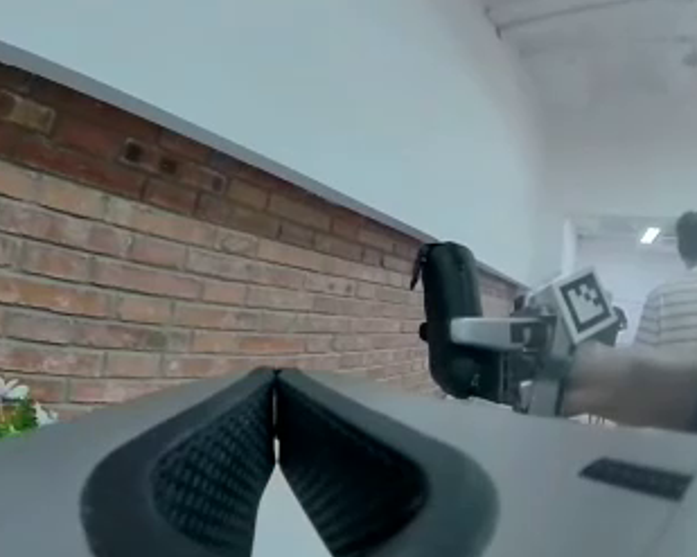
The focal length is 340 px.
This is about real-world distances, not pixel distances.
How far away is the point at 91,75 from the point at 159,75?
0.352 ft

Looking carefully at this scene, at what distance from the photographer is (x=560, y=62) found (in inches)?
88.44

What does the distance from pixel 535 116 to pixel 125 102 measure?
124.62 inches

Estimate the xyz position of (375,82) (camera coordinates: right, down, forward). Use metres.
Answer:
(0.093, -0.515, 0.826)

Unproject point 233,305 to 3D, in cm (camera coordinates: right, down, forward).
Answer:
(-26.3, 6.9, 76.9)

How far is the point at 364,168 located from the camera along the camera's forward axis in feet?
2.750

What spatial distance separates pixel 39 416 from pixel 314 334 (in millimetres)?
725

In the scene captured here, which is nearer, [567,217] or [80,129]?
[80,129]

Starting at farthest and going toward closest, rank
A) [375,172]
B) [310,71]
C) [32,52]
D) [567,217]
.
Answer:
[567,217]
[375,172]
[310,71]
[32,52]

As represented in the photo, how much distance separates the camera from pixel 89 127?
437 mm

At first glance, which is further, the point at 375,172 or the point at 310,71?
the point at 375,172

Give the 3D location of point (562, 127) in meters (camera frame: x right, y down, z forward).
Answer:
(2.056, -1.283, 2.862)

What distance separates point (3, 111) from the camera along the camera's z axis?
1.040 ft

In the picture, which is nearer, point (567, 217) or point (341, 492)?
point (341, 492)

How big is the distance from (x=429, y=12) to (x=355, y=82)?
25.13 inches

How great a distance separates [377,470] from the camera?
3.13 inches

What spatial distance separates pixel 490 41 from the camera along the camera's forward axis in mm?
1614

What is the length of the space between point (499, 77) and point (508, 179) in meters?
0.587

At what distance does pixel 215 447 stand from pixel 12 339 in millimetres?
620

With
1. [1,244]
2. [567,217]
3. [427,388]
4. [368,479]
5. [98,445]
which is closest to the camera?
[98,445]

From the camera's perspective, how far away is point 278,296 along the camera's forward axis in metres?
0.876

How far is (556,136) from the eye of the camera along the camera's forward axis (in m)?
2.905

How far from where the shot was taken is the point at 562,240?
292.7 cm
